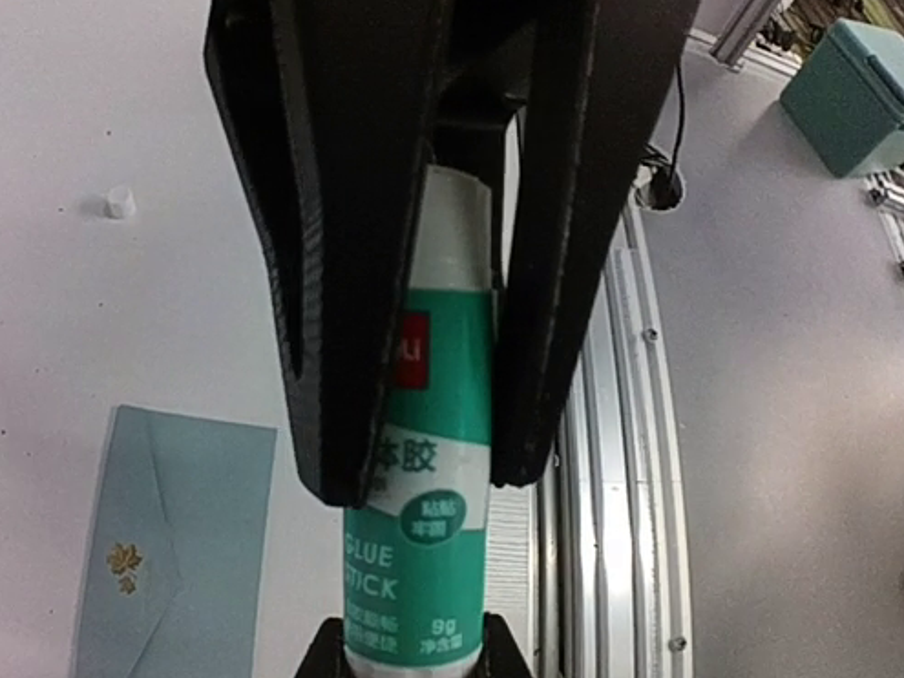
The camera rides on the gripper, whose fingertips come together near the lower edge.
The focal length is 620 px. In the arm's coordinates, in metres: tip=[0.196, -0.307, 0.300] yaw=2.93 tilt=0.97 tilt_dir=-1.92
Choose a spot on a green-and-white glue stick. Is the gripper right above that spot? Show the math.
Green-and-white glue stick: at (415, 572)
Spot straight below the gripper: (414, 644)
Error right in the picture ≈ -0.006 m
Error up in the picture ≈ 0.009 m
Picture right, in the arm's axes = (cos(yaw), sin(yaw)) = (cos(2.93), sin(2.93)) = (-0.978, 0.210)
Picture up, in the arm's axes = (-sin(yaw), cos(yaw)) = (-0.210, -0.978)
Move = error right × picture right + error up × picture up = -0.006 × (-0.978, 0.210) + 0.009 × (-0.210, -0.978) = (0.004, -0.010) m
New position = tip + move = (0.196, -0.307) + (0.004, -0.010) = (0.200, -0.317) m
Length of the move = √(0.004² + (-0.010)²) = 0.011 m
Lined up (within 0.02 m)? 0.011 < 0.02, so yes
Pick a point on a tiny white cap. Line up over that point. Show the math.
Tiny white cap: at (121, 201)
Spot straight below the gripper: (414, 644)
Error right in the picture ≈ -0.178 m
Error up in the picture ≈ 0.295 m
Picture right, in the arm's axes = (cos(yaw), sin(yaw)) = (cos(2.93), sin(2.93)) = (-0.978, 0.210)
Picture up, in the arm's axes = (-sin(yaw), cos(yaw)) = (-0.210, -0.978)
Move = error right × picture right + error up × picture up = -0.178 × (-0.978, 0.210) + 0.295 × (-0.210, -0.978) = (0.112, -0.326) m
New position = tip + move = (0.196, -0.307) + (0.112, -0.326) = (0.308, -0.633) m
Length of the move = √(0.112² + (-0.326)²) = 0.345 m
Lined up to begin with (within 0.02 m)? 0.345 ≥ 0.02, so no
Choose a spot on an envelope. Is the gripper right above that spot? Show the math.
Envelope: at (178, 582)
Spot straight below the gripper: (414, 644)
Error right in the picture ≈ -0.090 m
Error up in the picture ≈ 0.029 m
Picture right, in the arm's axes = (cos(yaw), sin(yaw)) = (cos(2.93), sin(2.93)) = (-0.978, 0.210)
Picture up, in the arm's axes = (-sin(yaw), cos(yaw)) = (-0.210, -0.978)
Move = error right × picture right + error up × picture up = -0.090 × (-0.978, 0.210) + 0.029 × (-0.210, -0.978) = (0.082, -0.047) m
New position = tip + move = (0.196, -0.307) + (0.082, -0.047) = (0.278, -0.354) m
Length of the move = √(0.082² + (-0.047)²) = 0.095 m
Lined up (within 0.02 m)? 0.095 ≥ 0.02, so no
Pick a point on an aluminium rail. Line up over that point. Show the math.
Aluminium rail: at (634, 499)
Spot straight below the gripper: (414, 644)
Error right in the picture ≈ 0.220 m
Error up in the picture ≈ 0.095 m
Picture right, in the arm's axes = (cos(yaw), sin(yaw)) = (cos(2.93), sin(2.93)) = (-0.978, 0.210)
Picture up, in the arm's axes = (-sin(yaw), cos(yaw)) = (-0.210, -0.978)
Move = error right × picture right + error up × picture up = 0.220 × (-0.978, 0.210) + 0.095 × (-0.210, -0.978) = (-0.235, -0.047) m
New position = tip + move = (0.196, -0.307) + (-0.235, -0.047) = (-0.039, -0.354) m
Length of the move = √((-0.235)² + (-0.047)²) = 0.240 m
Lined up to begin with (within 0.02 m)? 0.240 ≥ 0.02, so no
